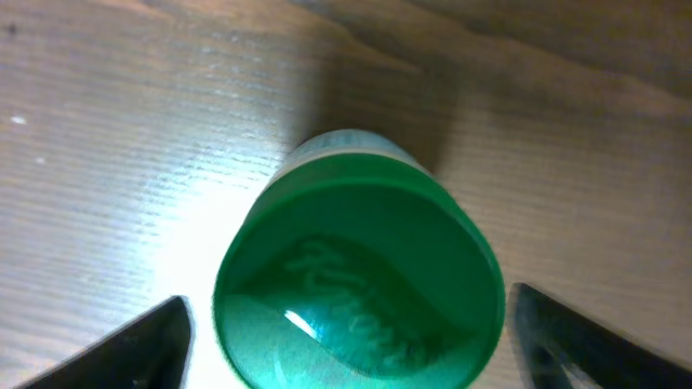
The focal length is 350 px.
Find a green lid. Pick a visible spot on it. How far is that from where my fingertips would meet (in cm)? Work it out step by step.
Where the fingertips would meet: at (341, 321), depth ≈ 9.5 cm
Green lid: at (359, 293), depth ≈ 7.5 cm
Ahead = object depth - fingertip depth = 7.5 - 9.5 = -2.0 cm
Right of the fingertips ≈ 0.4 cm
Down from the fingertips ≈ -1.3 cm
Distance = √(ahead² + right² + down²) = √((-2.0)² + 0.4² + (-1.3)²) = 2.4 cm
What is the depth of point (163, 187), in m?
0.155
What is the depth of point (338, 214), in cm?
7.2
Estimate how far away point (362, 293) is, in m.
0.075
